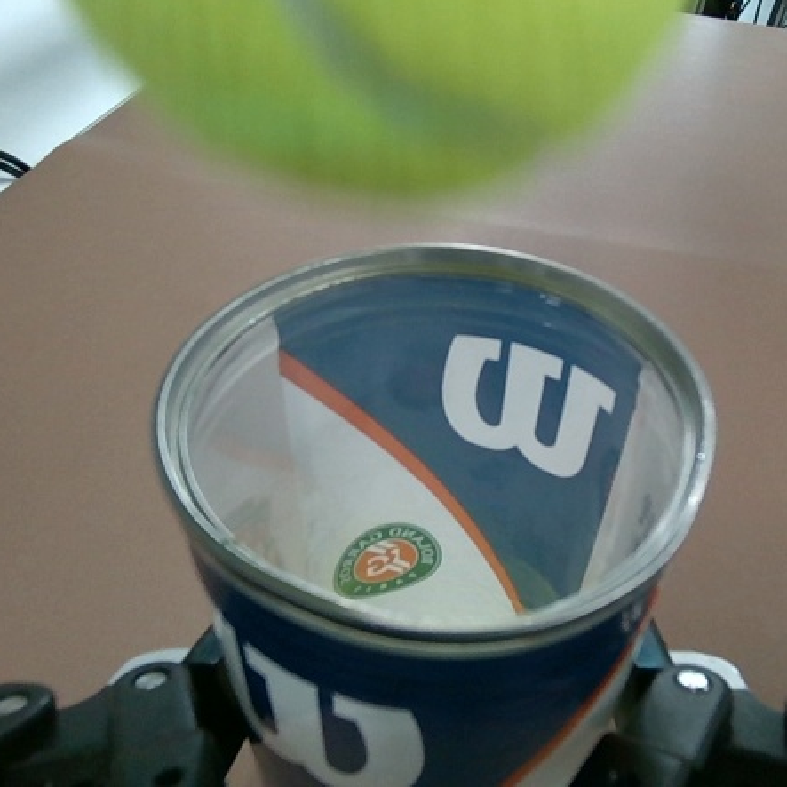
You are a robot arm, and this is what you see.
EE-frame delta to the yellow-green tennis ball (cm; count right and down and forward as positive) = [-0.4, -11.6, -4.3]
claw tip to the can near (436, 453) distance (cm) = 4.3
